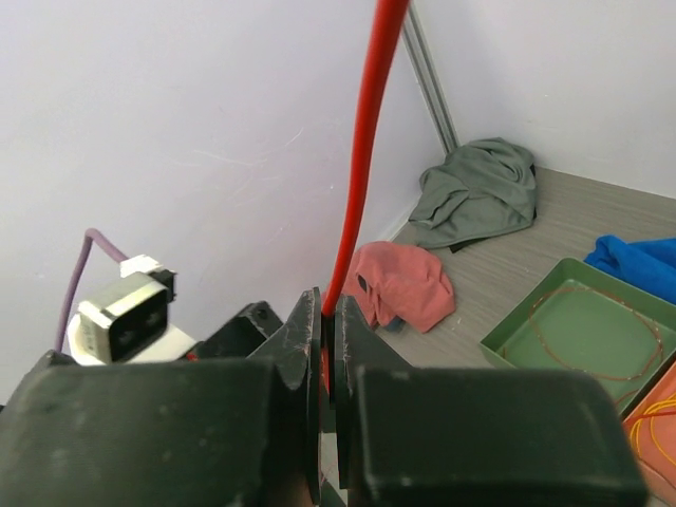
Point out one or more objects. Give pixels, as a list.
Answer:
- red cable (364, 148)

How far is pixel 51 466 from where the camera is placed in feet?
0.096

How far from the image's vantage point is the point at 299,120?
2.424ft

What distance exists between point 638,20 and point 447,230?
16.85 inches

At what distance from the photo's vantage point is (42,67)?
510 millimetres

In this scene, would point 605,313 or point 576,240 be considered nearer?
point 605,313

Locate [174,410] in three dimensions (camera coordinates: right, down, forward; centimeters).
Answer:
(-1.3, 1.2, 3.2)

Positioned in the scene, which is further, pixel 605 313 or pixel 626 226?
pixel 626 226

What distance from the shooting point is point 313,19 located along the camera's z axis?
682 mm

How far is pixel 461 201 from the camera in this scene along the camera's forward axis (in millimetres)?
811

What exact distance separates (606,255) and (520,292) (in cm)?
13.7

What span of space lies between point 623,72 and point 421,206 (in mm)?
410

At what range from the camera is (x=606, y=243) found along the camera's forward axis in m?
0.622

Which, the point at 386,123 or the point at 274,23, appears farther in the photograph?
the point at 386,123

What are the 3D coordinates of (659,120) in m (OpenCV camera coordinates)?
(0.459, -0.189, 0.587)

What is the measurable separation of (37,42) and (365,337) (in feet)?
2.014

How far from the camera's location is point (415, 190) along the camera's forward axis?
3.196 feet

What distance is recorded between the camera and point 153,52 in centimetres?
57.1
